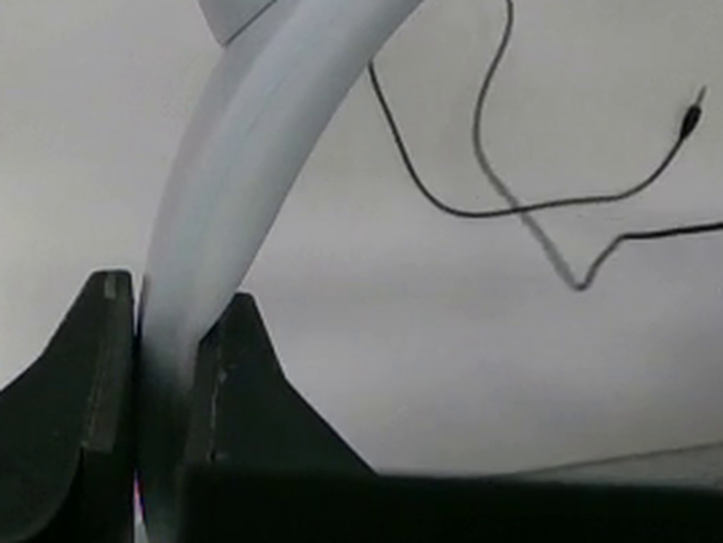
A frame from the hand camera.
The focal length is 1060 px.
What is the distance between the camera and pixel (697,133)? In camera coordinates, pixel (697,133) has a depth of 26.3 in.
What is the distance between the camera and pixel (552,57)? In camera coordinates, pixel (552,57) has a depth of 25.0 in.
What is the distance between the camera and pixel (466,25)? In camera coordinates, pixel (466,25) has a depth of 24.3 in.
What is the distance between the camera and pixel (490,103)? In camera coordinates, pixel (490,103) has a depth of 24.3 in.
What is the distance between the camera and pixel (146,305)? In camera coordinates, pixel (146,305) has a depth of 4.9 in.
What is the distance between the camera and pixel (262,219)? In camera coordinates, pixel (262,219) has a depth of 4.8 in.
